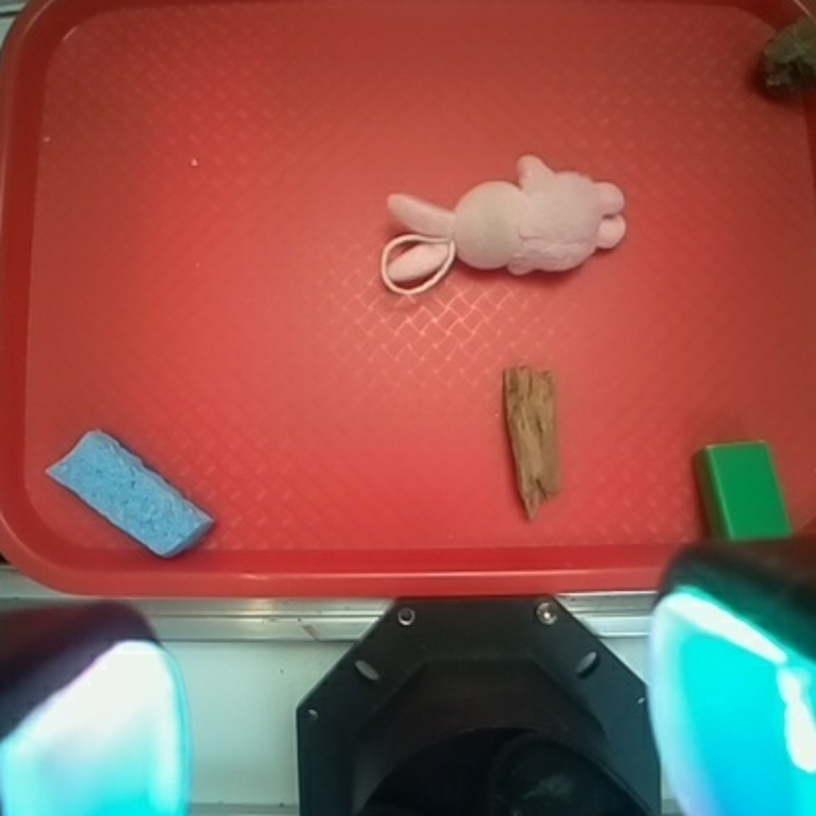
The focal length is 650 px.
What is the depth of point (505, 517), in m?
0.293
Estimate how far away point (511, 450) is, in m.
0.295
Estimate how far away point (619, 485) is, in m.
0.295
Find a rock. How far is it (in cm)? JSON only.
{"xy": [791, 56], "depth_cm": 28.9}
